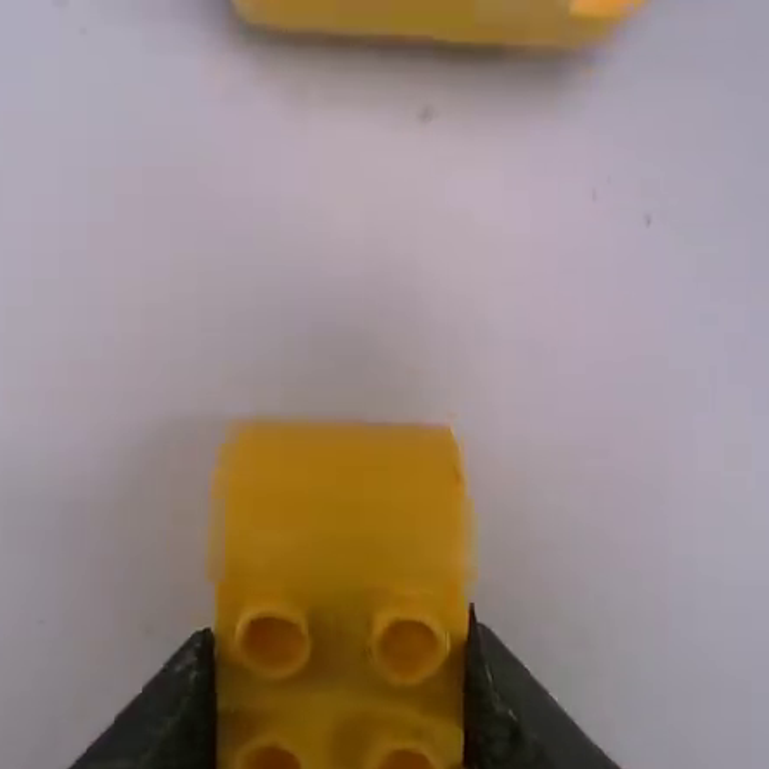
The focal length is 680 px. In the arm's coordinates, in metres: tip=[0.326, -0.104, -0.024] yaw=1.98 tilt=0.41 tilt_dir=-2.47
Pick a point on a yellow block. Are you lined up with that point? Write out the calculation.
Yellow block: pixel (343, 676)
Spot straight below the gripper: (326, 667)
Error right in the picture ≈ 0.004 m
Error up in the picture ≈ 0.005 m
Picture right, in the arm's axes = (cos(yaw), sin(yaw)) = (cos(1.98), sin(1.98)) = (-0.398, 0.917)
Picture up, in the arm's axes = (-sin(yaw), cos(yaw)) = (-0.917, -0.398)
Move = error right · picture right + error up · picture up = 0.004 · (-0.398, 0.917) + 0.005 · (-0.917, -0.398) = (-0.006, 0.002) m
Goal = tip + move = (0.326, -0.104) + (-0.006, 0.002) = (0.320, -0.102) m
Distance to move = √((-0.006)² + 0.002²) = 0.006 m
Lined up (within 0.02 m)? 0.006 < 0.02, so yes
